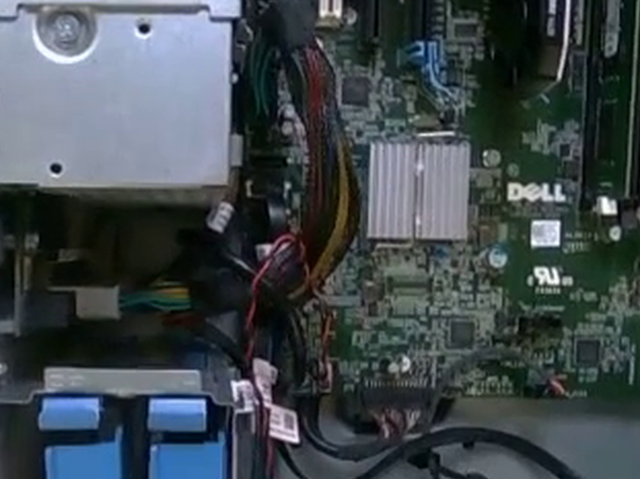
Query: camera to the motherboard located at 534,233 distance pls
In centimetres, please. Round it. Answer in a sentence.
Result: The estimated depth of the motherboard located at 534,233 from the camera is 38 cm.
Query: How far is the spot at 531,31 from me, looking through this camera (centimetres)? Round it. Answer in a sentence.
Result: In this image, the depth of the spot at 531,31 is roughly 31 cm.
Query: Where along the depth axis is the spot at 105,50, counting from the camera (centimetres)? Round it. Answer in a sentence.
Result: Along the camera's viewing axis, the spot at 105,50 is 21 cm out.
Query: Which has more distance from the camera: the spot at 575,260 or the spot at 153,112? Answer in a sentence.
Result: For the spot at 153,112 versus the spot at 575,260, the deeper object is the spot at 575,260.
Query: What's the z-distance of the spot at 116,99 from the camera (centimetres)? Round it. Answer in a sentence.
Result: The distance from the camera to the spot at 116,99 is 21 cm.
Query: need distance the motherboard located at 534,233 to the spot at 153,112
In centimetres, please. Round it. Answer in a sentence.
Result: The actual distance between the motherboard located at 534,233 and the spot at 153,112 is close to 22 cm.
